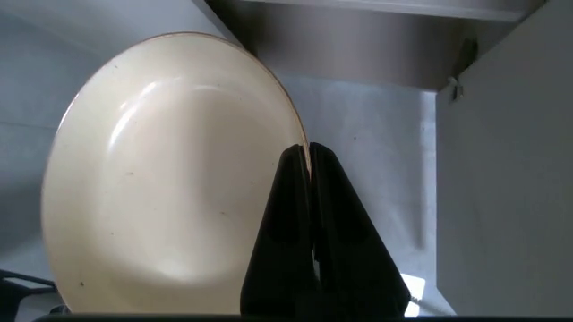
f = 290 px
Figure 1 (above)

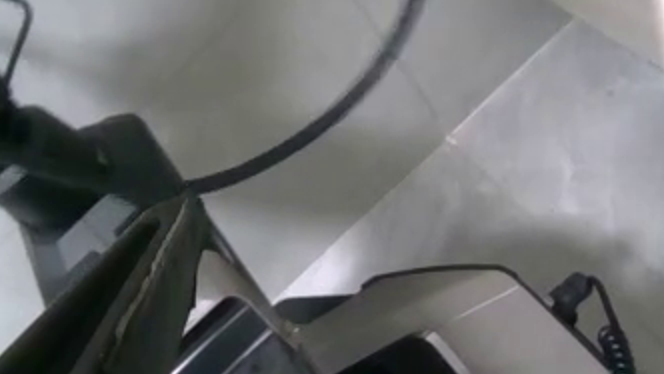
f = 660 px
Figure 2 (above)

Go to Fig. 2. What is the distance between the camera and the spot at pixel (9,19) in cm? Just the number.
64.9

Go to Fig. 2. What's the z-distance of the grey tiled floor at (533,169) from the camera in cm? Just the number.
85.5

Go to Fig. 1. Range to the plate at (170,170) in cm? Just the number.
16.3

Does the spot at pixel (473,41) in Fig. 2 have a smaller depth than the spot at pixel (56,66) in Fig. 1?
No

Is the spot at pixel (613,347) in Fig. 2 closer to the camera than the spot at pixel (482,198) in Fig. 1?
No

